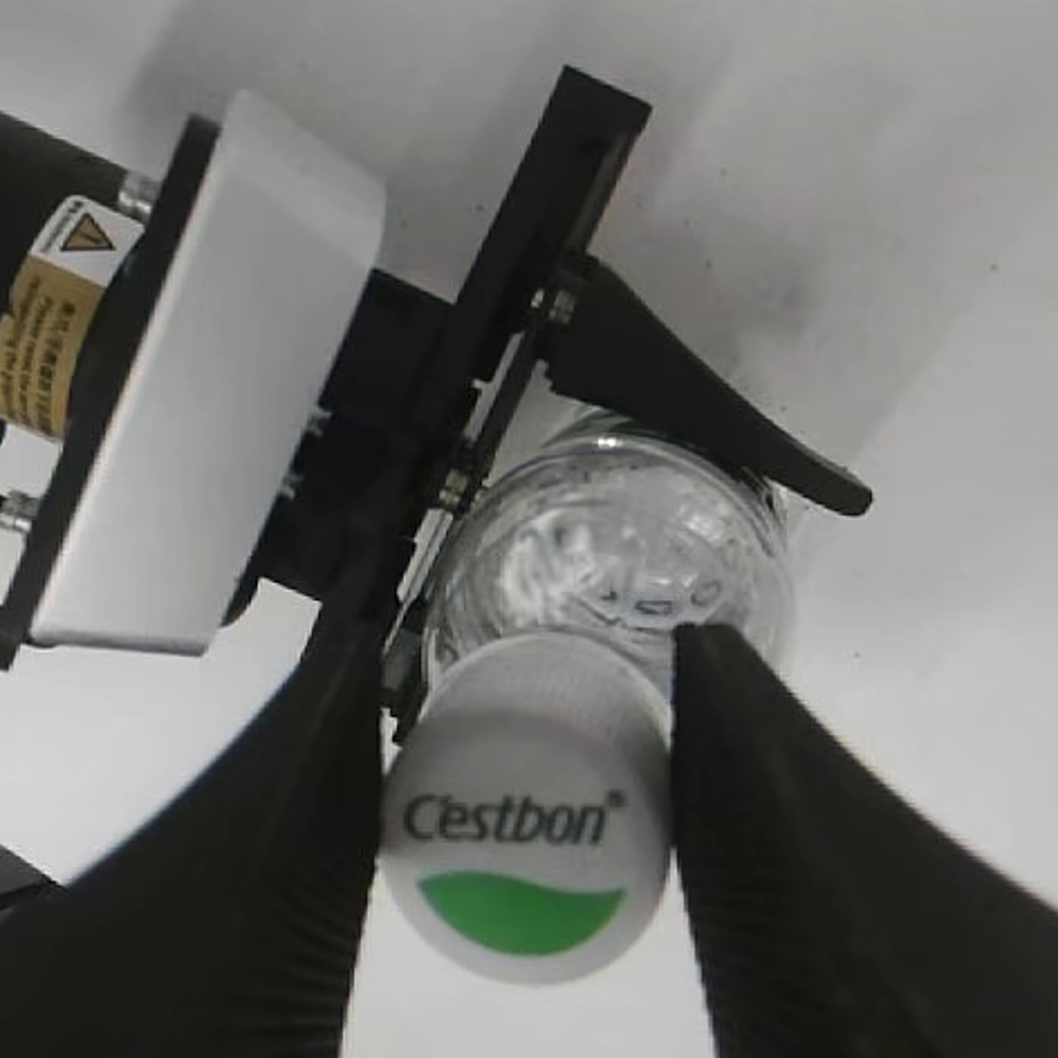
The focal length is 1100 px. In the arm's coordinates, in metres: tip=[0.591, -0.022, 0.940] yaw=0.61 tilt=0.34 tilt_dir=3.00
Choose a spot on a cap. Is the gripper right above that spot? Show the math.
Cap: at (518, 846)
Going straight down, the gripper lands at: (532, 709)
Gap right in the picture ≈ 0.001 m
Gap up in the picture ≈ -0.008 m
Picture right, in the arm's axes = (cos(yaw), sin(yaw)) = (cos(0.61), sin(0.61)) = (0.820, 0.573)
Picture up, in the arm's axes = (-sin(yaw), cos(yaw)) = (-0.573, 0.820)
Move = gap right × picture right + gap up × picture up = 0.001 × (0.820, 0.573) + (-0.008) × (-0.573, 0.820) = (0.005, -0.006) m
New position = tip + move = (0.591, -0.022) + (0.005, -0.006) = (0.596, -0.028) m
Distance to move = √(0.005² + (-0.006)²) = 0.008 m
Lined up (within 0.02 m)? 0.008 < 0.02, so yes
